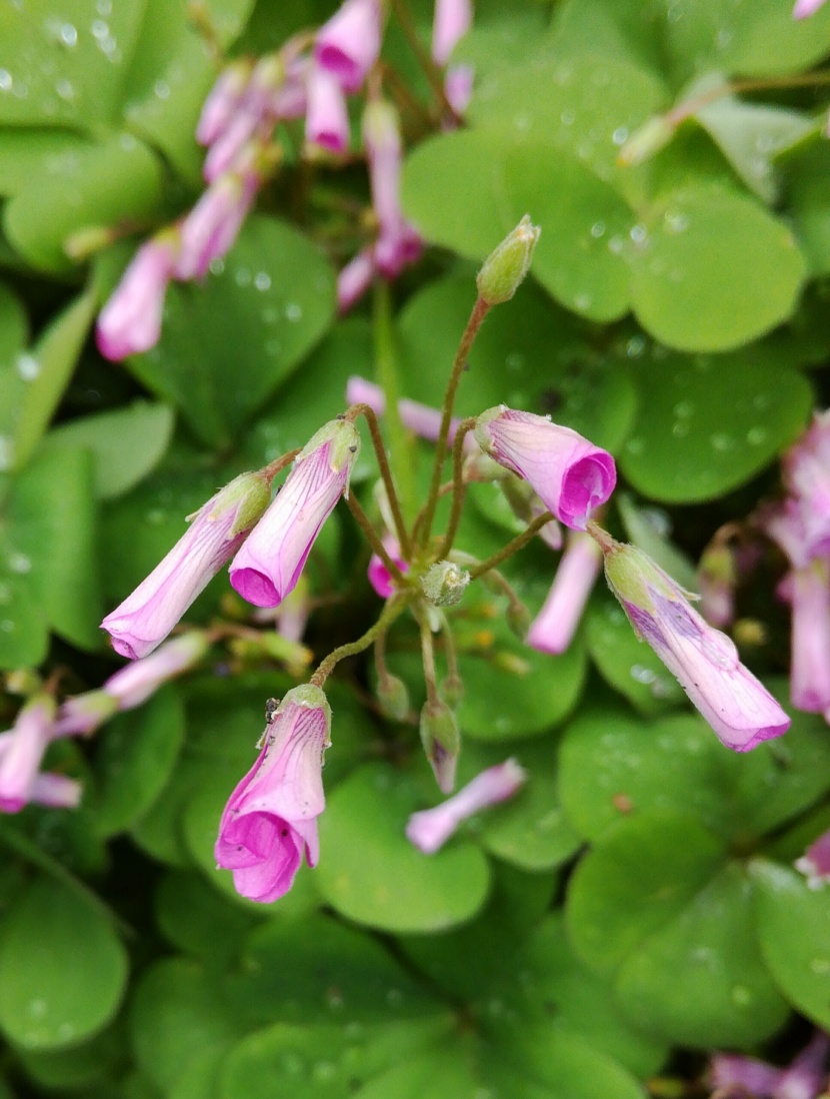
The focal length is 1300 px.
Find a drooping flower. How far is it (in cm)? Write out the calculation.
Position in the image: (692, 649)
Edge pixels: (591, 525), (766, 739)
Apparent span = sqrt((766 - 591)**2 + (739 - 525)**2) = 276 px
True span ~ 1.9 cm
Distance from the camera = focal length * true span / apparent span = 1300 * 1.9 / 276 = 8.9 cm
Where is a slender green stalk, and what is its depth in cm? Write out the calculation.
Position in the image: (447, 412)
Edge pixels: (421, 544), (478, 298)
Apparent span = sqrt((478 - 421)**2 + (544 - 298)**2) = 253 px
True span ~ 1.8 cm
Distance from the camera = focal length * true span / apparent span = 1300 * 1.8 / 253 = 9.2 cm
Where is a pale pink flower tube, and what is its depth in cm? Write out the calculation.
Position in the image: (279, 801)
Edge pixels: (250, 898), (312, 687)
Apparent span = sqrt((312 - 250)**2 + (898 - 687)**2) = 220 px
True span ~ 1.4 cm
Distance from the camera = focal length * true span / apparent span = 1300 * 1.4 / 220 = 8.3 cm
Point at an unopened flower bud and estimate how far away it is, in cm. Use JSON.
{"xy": [440, 743], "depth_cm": 10.0}
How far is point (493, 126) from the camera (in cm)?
13.1
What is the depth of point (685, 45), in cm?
13.5
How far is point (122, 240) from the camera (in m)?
0.14
